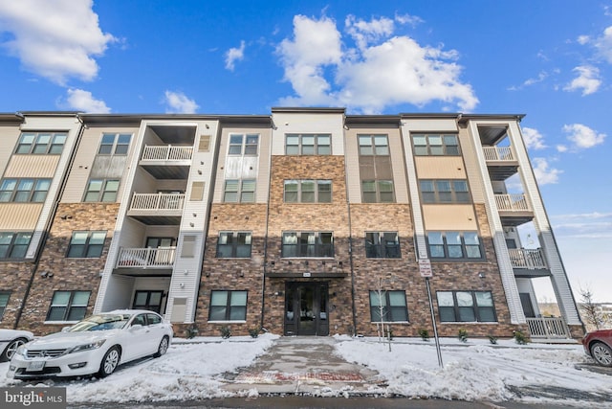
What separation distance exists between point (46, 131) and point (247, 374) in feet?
70.8

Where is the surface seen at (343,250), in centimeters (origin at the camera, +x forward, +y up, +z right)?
(1544, -268, 220)

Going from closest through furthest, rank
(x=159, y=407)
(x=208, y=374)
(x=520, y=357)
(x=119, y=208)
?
(x=159, y=407) → (x=208, y=374) → (x=520, y=357) → (x=119, y=208)

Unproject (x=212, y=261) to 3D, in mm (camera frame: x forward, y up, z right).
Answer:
(15305, -3315, -5387)

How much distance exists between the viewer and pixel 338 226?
16.0m

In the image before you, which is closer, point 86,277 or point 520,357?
point 520,357

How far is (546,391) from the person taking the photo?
5.64m

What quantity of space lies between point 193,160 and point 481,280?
18.6m

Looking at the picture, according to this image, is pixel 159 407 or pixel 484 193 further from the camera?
pixel 484 193

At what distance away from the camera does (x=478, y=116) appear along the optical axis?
17969 millimetres

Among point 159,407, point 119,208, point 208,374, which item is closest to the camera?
point 159,407

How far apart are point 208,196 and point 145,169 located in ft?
16.8

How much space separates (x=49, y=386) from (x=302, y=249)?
11404mm

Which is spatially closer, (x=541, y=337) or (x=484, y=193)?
(x=541, y=337)

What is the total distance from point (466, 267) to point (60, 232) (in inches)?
925

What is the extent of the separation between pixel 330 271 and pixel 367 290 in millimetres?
2298

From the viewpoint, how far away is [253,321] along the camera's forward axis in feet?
46.5

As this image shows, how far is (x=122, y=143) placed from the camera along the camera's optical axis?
1794cm

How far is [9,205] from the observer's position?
52.0ft

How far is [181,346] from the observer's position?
11164mm

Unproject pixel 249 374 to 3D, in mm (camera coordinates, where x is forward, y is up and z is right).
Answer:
(6664, -4282, -1431)

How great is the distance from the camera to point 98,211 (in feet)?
52.6

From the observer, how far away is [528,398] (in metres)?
5.15
